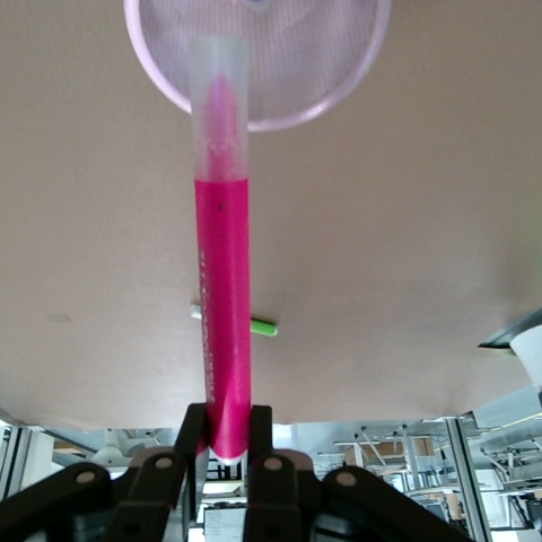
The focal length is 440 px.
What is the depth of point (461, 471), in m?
1.300
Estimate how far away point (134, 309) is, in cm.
55.3
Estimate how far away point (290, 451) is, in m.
0.130
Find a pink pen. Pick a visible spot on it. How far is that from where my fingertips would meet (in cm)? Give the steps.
Where the fingertips would meet: pixel (232, 431), depth ≈ 16.4 cm
Pink pen: pixel (219, 57), depth ≈ 10.3 cm
Ahead = object depth - fingertip depth = 10.3 - 16.4 = -6.1 cm
Right of the fingertips ≈ 0.1 cm
Down from the fingertips ≈ -11.1 cm
Distance = sqrt(ahead^2 + right^2 + down^2) = sqrt((-6.1)^2 + 0.1^2 + (-11.1)^2) = 12.7 cm
